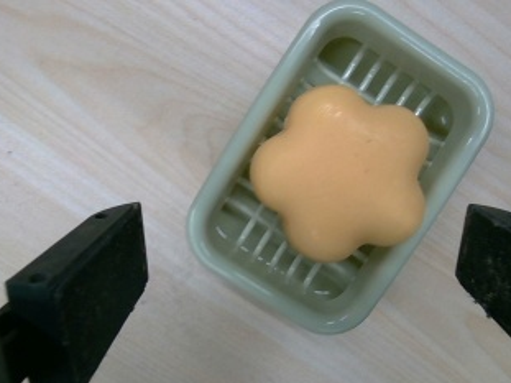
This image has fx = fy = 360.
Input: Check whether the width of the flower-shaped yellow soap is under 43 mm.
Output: no
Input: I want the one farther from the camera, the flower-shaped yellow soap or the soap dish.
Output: the soap dish
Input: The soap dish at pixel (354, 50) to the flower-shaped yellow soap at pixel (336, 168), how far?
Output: 64 mm
